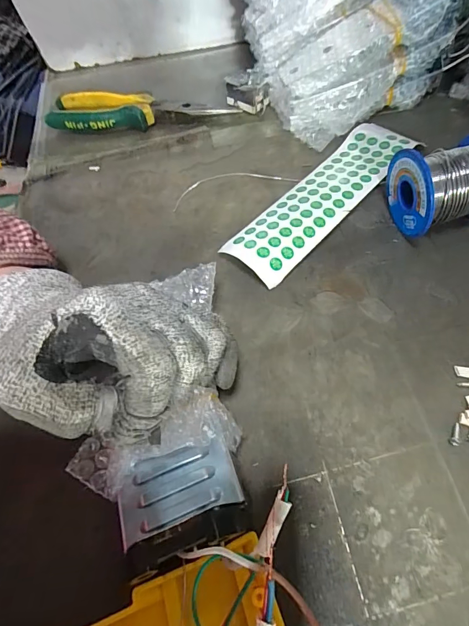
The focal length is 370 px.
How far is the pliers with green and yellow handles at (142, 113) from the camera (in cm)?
38.9
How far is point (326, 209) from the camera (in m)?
0.308
